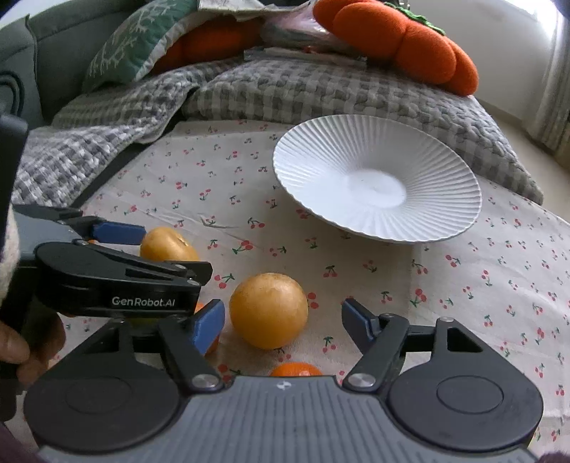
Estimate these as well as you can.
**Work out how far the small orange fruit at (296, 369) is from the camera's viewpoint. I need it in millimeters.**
135 millimeters

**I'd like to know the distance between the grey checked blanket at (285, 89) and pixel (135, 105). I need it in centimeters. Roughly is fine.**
27 centimeters

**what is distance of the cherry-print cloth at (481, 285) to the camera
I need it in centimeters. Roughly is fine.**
19 centimeters

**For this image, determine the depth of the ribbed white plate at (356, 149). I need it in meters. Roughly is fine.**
0.29 meters

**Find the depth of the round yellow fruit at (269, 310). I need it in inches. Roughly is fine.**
6 inches

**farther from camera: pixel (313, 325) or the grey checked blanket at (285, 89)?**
the grey checked blanket at (285, 89)

